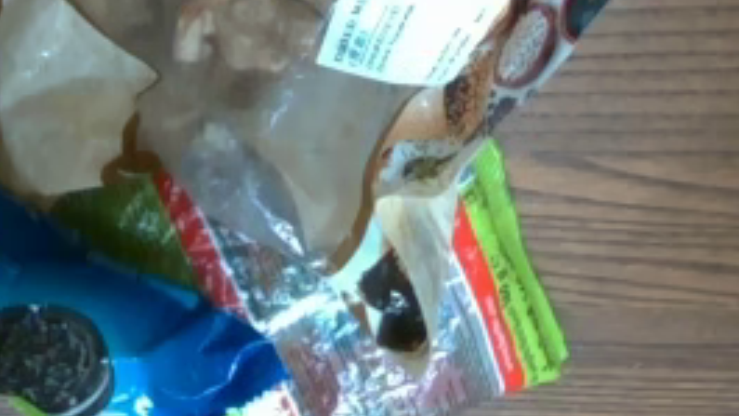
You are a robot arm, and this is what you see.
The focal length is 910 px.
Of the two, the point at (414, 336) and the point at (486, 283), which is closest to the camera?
The point at (414, 336)
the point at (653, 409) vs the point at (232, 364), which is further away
The point at (653, 409)
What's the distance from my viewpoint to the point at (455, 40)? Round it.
Approx. 20 centimeters
